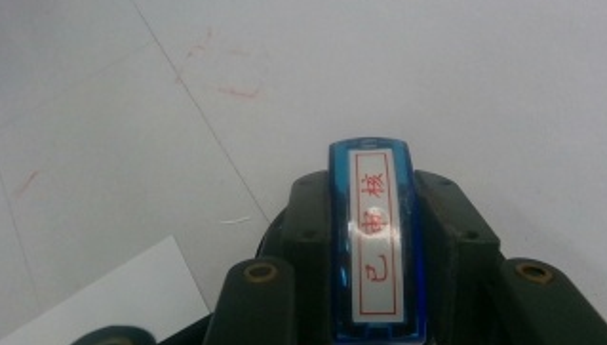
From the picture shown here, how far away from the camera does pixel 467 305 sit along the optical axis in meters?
0.07

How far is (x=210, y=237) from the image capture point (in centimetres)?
16.5

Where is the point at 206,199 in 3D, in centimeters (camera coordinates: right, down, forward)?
(-3.9, 1.1, 17.3)

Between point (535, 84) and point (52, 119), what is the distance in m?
0.22

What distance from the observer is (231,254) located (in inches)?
6.31

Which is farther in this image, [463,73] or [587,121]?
[463,73]

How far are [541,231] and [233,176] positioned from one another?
0.12 meters

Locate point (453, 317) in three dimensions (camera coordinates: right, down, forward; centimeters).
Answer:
(2.7, 2.6, 7.2)

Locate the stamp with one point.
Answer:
(375,243)

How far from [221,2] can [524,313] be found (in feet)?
0.69

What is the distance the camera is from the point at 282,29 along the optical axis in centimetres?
20.6

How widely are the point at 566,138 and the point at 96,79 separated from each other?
0.708 feet

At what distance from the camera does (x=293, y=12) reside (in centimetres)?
21.0

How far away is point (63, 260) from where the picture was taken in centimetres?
17.3

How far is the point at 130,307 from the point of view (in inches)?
6.24

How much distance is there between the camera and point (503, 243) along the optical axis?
142 millimetres

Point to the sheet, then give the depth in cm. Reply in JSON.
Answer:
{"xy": [94, 307], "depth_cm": 16.1}

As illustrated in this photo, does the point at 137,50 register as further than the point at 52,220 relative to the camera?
Yes
